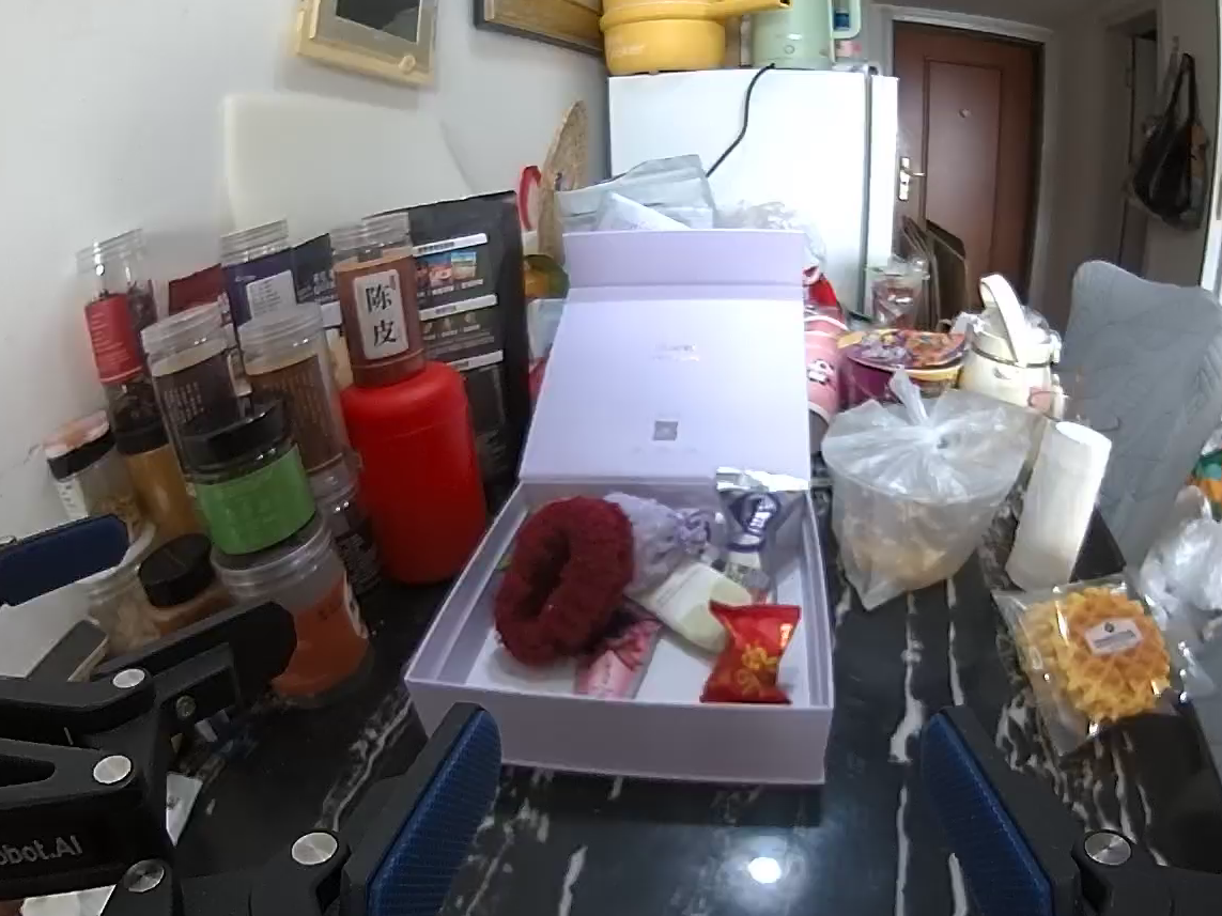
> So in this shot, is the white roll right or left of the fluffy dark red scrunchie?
right
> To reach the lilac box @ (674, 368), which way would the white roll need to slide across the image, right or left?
left
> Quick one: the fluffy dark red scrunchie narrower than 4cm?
no
